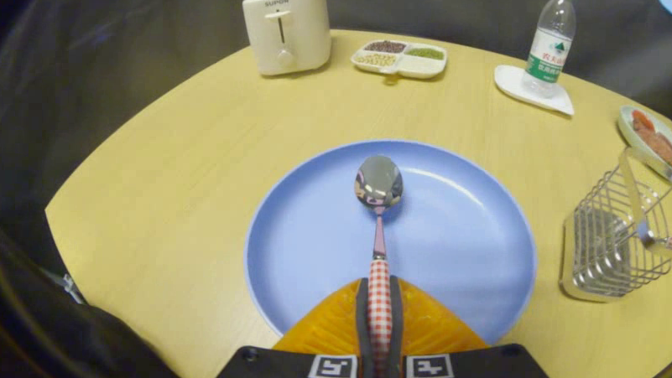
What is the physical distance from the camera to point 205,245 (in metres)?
0.217

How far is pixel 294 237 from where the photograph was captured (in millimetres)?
208

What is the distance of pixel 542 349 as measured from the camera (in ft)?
0.400

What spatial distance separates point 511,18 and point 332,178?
64.3cm

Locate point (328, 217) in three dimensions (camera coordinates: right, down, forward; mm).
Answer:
(-6, 26, 219)

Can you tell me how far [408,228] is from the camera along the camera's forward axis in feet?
0.682

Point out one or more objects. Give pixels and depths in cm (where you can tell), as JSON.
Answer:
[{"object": "bench", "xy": [176, 180], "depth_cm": 27.7}, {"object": "wire cutlery holder", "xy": [612, 247]}, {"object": "blue plate", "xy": [310, 239], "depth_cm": 20.7}, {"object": "spoon", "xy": [378, 230]}]

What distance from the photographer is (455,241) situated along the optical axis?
0.631ft

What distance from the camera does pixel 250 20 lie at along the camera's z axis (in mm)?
332

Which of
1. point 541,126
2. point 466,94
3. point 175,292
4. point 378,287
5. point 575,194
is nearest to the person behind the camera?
point 378,287

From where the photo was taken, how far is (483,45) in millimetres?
532

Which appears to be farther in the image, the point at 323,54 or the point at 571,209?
the point at 323,54

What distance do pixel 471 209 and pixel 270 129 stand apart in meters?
0.248

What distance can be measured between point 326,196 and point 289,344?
0.519 feet

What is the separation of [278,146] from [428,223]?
18.7 cm

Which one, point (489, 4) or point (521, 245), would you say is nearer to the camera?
point (521, 245)

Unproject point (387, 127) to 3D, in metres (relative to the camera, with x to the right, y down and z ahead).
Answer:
(0.058, -0.081, 0.307)

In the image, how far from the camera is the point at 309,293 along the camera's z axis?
0.177 metres
